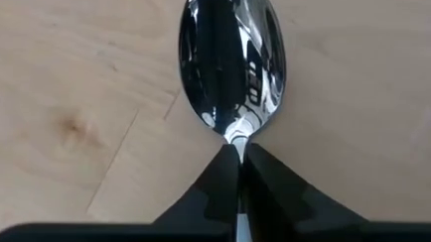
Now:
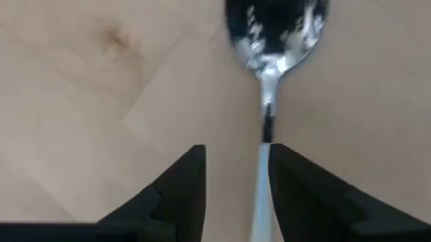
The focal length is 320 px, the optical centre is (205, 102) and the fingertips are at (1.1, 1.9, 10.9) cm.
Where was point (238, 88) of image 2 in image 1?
[203, 159]
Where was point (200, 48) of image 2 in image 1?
[156, 125]
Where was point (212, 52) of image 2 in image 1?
[169, 127]
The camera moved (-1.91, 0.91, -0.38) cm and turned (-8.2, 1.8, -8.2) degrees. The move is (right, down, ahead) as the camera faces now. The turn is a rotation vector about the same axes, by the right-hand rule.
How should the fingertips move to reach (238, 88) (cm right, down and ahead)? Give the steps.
Match in image 1: (203, 159)
Lens distortion: small
Corrected for the turn = (203, 159) rotated by (8.2, -1.8, 8.2) degrees = (188, 111)
Shift in x = 188 - 238 = -50 px
Pixels from centre = 188 - 205 = -17 px
Depth = (focal length * move right - pixels from centre * move ahead) / shift = (320 * (-1.91) - (-17) * (-0.38)) / (-50) = (-611.2 - 6.46) / (-50) = -617.66 / (-50) = 12.4 cm
Right of the camera = (x - centre x) * depth / focal length = (238 - 205) * 12.4 / 320 = 1.3 cm
Down from the camera = (y - centre y) * depth / focal length = (88 - 102) * 12.4 / 320 = -0.5 cm
From the fingertips = (right, down, depth) - fingertips = (1.3, -0.5, 12.4) - (1.1, 1.9, 10.9) = (0.2, -2.4, 1.5) cm
Between the fingers? no
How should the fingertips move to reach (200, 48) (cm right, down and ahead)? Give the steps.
Match in image 1: (156, 125)
Lens distortion: small
Corrected for the turn = (156, 125) rotated by (8.2, -1.8, 8.2) degrees = (146, 71)
Shift in x = 146 - 200 = -54 px
Pixels from centre = 146 - 205 = -59 px
Depth = (focal length * move right - pixels from centre * move ahead) / shift = (320 * (-1.91) - (-59) * (-0.38)) / (-54) = (-611.2 - 22.42) / (-54) = -633.62 / (-54) = 11.7 cm
Right of the camera = (x - centre x) * depth / focal length = (200 - 205) * 11.7 / 320 = -0.2 cm
Down from the camera = (y - centre y) * depth / focal length = (48 - 102) * 11.7 / 320 = -2.0 cm
From the fingertips = (right, down, depth) - fingertips = (-0.2, -2.0, 11.7) - (1.1, 1.9, 10.9) = (-1.3, -3.9, 0.8) cm
Between the fingers? no
